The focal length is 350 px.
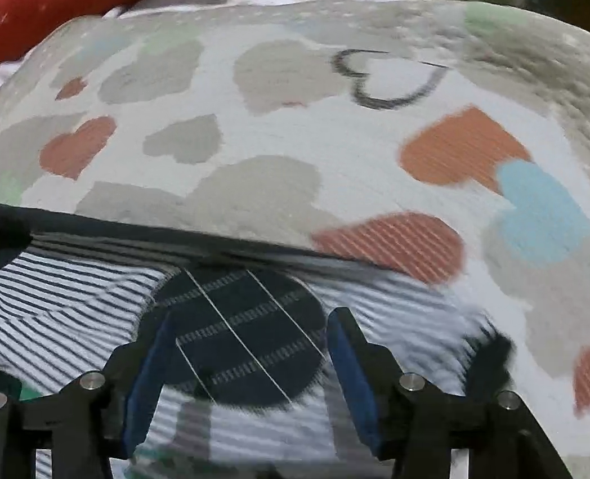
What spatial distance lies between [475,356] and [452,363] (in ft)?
0.053

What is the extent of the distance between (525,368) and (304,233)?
0.163 metres

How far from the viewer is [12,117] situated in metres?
0.317

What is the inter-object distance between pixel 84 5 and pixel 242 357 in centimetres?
66.2

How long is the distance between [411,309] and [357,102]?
187 mm

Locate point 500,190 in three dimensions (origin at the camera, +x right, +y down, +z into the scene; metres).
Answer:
(0.149, -0.033, 0.216)

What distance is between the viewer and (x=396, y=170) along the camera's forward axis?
0.781ft

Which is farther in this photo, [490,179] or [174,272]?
[490,179]

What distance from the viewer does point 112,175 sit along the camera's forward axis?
0.250 metres

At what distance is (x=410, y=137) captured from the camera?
0.254 metres

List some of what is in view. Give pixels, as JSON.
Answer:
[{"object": "dark band", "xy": [122, 232]}]

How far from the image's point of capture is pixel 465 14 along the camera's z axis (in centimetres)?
29.4

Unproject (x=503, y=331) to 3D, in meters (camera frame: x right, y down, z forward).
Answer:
(0.125, 0.054, 0.173)

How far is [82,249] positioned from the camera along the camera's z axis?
0.204 meters

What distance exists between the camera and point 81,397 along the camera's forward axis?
2.56 inches

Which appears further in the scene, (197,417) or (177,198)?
(177,198)

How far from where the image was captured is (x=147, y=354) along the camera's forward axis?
87 millimetres

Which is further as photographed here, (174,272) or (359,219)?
(359,219)
